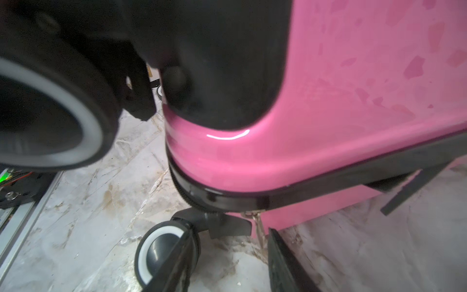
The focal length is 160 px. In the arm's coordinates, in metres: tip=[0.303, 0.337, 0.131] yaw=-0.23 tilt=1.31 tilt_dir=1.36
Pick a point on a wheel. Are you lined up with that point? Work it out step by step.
Wheel: pixel (159, 239)
Where the gripper would land, going straight down: (237, 284)
Error right in the picture ≈ -0.066 m
Error up in the picture ≈ 0.018 m
Picture right, in the arm's axes = (cos(yaw), sin(yaw)) = (cos(-0.23), sin(-0.23)) = (0.974, -0.228)
Picture up, in the arm's axes = (-sin(yaw), cos(yaw)) = (0.228, 0.974)
Move = error right × picture right + error up × picture up = -0.066 × (0.974, -0.228) + 0.018 × (0.228, 0.974) = (-0.060, 0.033) m
Goal = tip + move = (0.303, 0.337) + (-0.060, 0.033) = (0.243, 0.370) m
Length of the move = √((-0.060)² + 0.033²) = 0.068 m
Lined up (within 0.02 m)? 0.068 ≥ 0.02, so no
